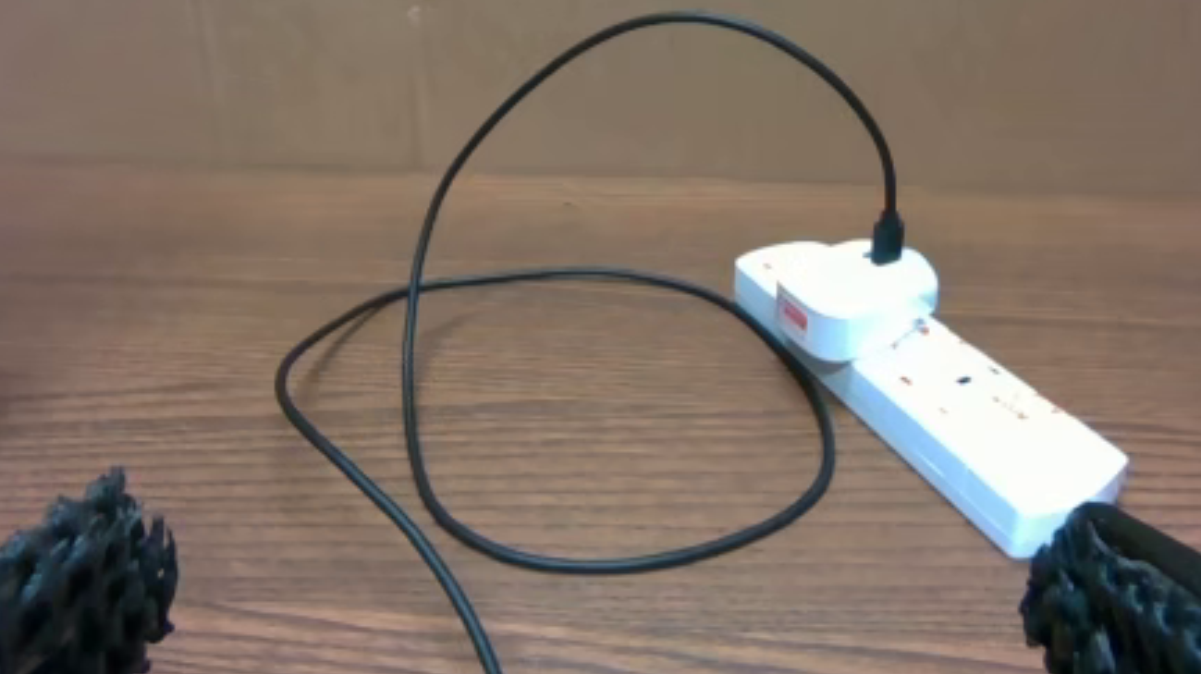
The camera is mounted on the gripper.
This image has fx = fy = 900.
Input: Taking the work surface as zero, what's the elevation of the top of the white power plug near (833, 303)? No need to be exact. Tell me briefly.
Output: It reaches 2 in.
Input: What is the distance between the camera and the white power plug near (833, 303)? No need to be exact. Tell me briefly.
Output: The white power plug near (833, 303) sits about 15 in away.
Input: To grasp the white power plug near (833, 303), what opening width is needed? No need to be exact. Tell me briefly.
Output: I'd put it at 3 in.
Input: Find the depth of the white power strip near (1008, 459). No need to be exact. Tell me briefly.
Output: About 13 in.
